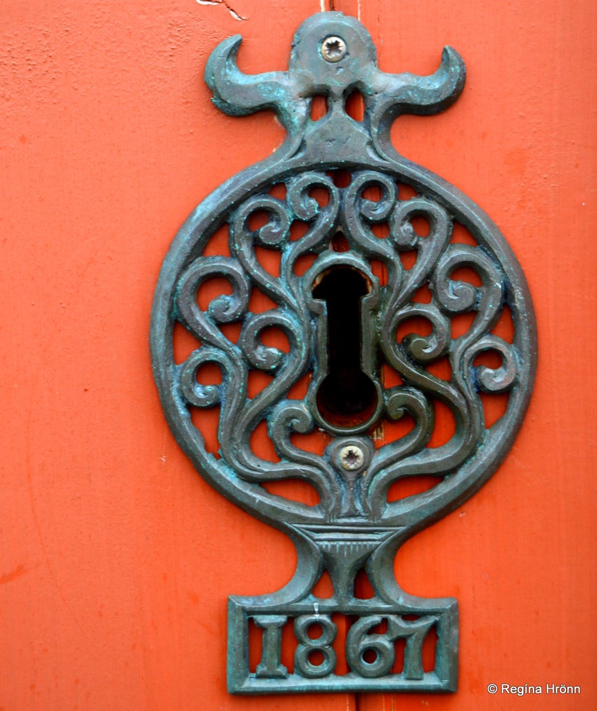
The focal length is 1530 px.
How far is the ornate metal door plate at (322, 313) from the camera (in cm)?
48.8
